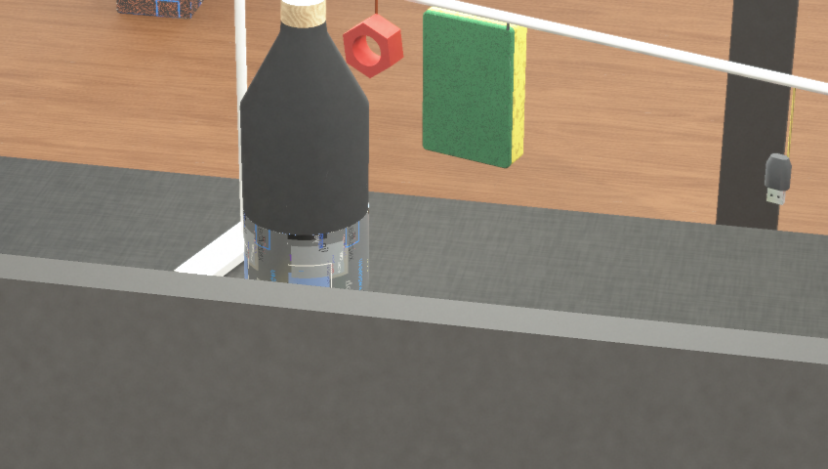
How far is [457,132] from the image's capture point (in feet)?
5.73

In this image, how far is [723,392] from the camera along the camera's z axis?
0.92 metres

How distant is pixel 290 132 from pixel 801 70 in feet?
8.15

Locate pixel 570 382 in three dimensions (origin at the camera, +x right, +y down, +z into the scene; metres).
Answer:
(0.063, 0.059, 0.933)

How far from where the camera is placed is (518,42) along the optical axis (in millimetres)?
1703

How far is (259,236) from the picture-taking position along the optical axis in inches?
63.09

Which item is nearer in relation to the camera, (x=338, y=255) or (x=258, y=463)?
(x=258, y=463)

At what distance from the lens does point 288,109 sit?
155.2cm

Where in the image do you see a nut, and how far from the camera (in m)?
[361,51], 1.750 m

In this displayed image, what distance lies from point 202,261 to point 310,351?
2.987ft

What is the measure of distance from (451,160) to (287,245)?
2.02 meters

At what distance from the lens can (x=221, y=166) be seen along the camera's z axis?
11.740ft

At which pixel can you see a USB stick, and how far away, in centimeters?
(777, 178), 161.8 centimeters

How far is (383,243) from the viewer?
1905 mm

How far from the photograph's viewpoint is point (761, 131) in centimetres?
298.4

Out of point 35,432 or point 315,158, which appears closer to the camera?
point 35,432

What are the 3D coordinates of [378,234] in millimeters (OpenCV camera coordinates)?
(-29, 0, 1920)

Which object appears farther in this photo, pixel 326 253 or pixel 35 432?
pixel 326 253

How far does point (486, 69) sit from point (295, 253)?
22.2 centimetres
